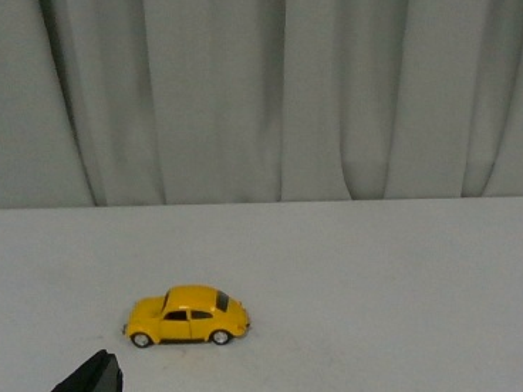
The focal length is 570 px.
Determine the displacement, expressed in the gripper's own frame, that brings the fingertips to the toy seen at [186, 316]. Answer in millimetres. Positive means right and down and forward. (-81, 218, 281)
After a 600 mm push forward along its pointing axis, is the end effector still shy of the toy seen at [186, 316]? nope
